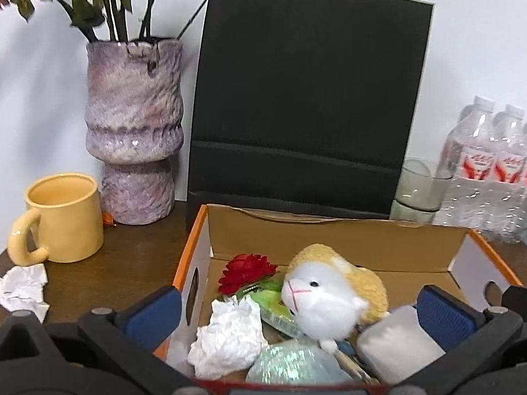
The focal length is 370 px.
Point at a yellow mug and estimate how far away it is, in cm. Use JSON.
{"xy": [58, 217], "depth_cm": 33.8}
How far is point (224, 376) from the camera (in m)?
0.259
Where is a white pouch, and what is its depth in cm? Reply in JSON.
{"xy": [398, 343], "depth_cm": 27.9}
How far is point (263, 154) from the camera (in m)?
0.428
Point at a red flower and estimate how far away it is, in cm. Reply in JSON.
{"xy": [248, 269], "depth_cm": 34.4}
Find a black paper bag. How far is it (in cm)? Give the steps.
Position in the image: (307, 97)
Edge pixels: (194, 97), (411, 126)
Size in the image = √((411 - 194)² + (126 - 97)²) = 219 px
True size ≈ 25.0 cm
Distance = focal length · true size / size in the image = 370 · 25.0 / 219 = 42.2 cm
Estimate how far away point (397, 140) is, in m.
0.417
